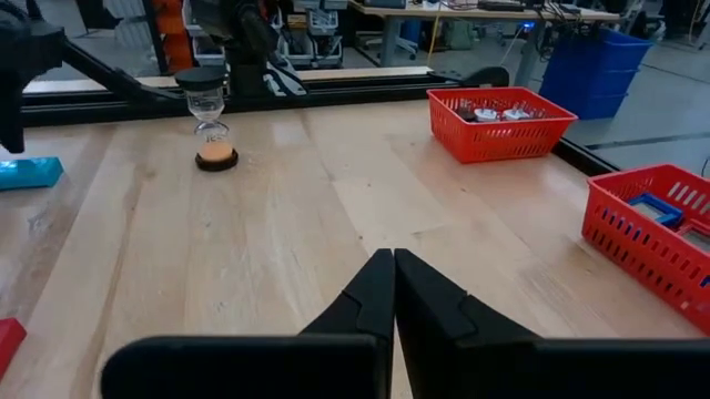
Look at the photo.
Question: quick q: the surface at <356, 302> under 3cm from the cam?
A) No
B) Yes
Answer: A

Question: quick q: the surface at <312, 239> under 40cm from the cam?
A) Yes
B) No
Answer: A

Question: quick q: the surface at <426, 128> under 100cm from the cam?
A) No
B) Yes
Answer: B

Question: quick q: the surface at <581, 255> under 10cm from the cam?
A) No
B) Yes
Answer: A

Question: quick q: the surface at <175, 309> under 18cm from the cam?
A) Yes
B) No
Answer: B

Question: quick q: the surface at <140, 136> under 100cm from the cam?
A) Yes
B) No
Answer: A

